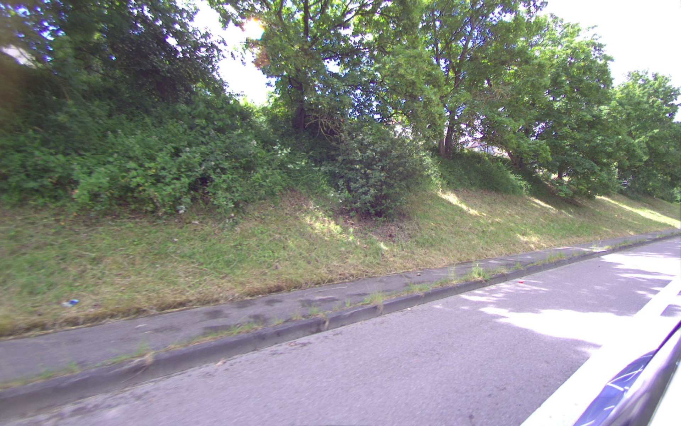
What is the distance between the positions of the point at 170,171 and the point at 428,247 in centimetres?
666

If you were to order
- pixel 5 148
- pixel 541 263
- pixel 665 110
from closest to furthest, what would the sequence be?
1. pixel 5 148
2. pixel 541 263
3. pixel 665 110

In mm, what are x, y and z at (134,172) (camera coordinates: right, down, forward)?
(-3693, -644, 6467)

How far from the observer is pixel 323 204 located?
33.6 feet

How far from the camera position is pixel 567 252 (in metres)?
10.4

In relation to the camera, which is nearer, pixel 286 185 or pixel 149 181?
pixel 149 181

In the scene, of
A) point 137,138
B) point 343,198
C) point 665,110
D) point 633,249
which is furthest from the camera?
point 665,110

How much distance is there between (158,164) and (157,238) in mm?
1811

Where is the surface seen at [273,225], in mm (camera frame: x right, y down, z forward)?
(-1462, 364, 8252)

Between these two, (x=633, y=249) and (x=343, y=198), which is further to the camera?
(x=633, y=249)

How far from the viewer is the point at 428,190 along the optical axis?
15311 mm

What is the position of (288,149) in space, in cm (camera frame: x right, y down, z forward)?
(-156, -188, 1158)

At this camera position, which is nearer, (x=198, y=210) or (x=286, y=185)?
(x=198, y=210)

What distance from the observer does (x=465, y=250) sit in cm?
1006

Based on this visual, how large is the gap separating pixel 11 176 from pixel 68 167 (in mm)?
914

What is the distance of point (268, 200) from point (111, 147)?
142 inches

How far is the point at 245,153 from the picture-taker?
29.6 ft

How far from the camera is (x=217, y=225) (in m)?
7.43

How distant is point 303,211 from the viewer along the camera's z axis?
30.9 feet

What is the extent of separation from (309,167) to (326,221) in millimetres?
2830

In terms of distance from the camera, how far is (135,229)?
6.37 metres

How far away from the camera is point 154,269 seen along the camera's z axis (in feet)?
18.1

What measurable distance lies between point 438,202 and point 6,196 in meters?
12.8
